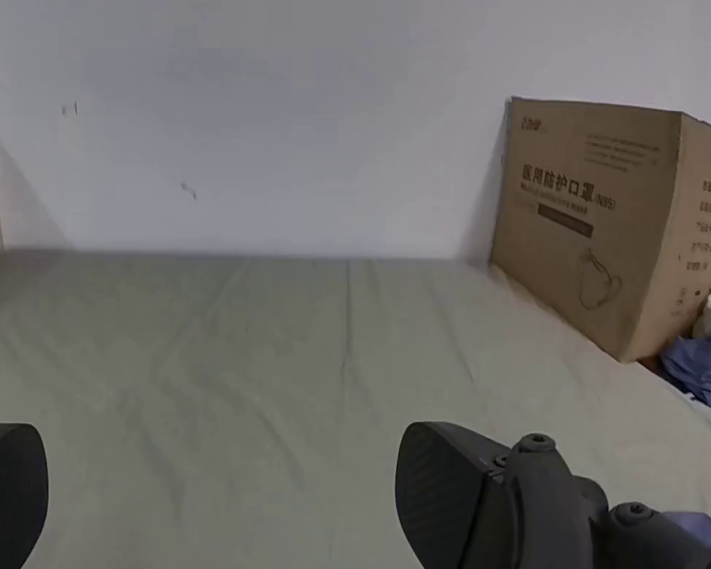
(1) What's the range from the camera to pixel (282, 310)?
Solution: Depth: 824 mm.
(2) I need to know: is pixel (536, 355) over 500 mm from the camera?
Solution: yes
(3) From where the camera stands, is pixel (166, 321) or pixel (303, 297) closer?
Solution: Pixel (166, 321), it seems.
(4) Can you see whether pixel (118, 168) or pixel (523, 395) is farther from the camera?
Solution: I'd go with pixel (118, 168).
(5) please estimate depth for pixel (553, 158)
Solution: The camera is 1011 mm from pixel (553, 158).
